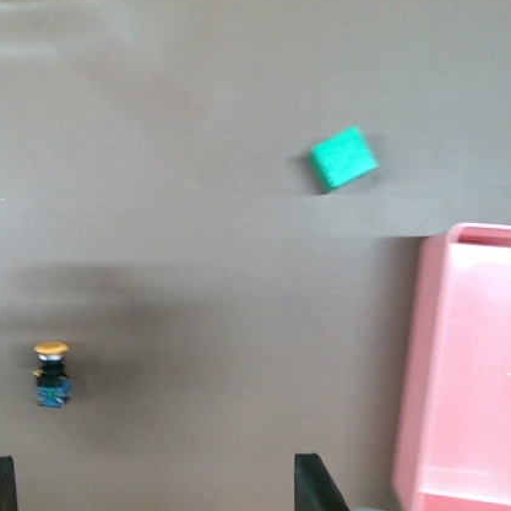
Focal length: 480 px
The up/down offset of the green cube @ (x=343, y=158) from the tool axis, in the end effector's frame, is 15.6 cm up.
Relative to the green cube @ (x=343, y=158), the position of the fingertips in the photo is lower.
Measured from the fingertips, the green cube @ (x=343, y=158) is 42.3 cm away.
